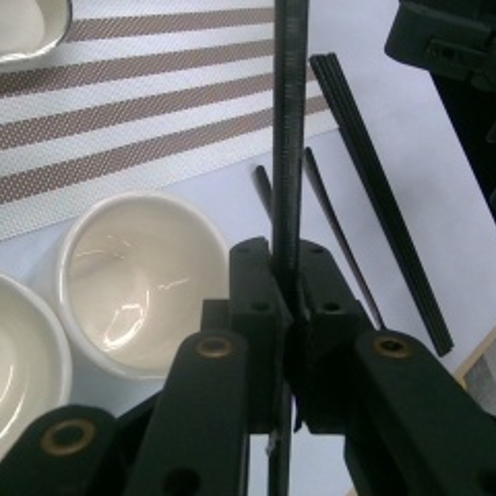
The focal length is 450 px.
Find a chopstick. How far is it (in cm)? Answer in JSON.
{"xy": [323, 63], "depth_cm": 32.0}
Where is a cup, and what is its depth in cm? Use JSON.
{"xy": [139, 263], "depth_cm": 20.3}
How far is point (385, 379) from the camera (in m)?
0.065
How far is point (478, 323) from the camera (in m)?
0.372
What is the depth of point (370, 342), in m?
0.074
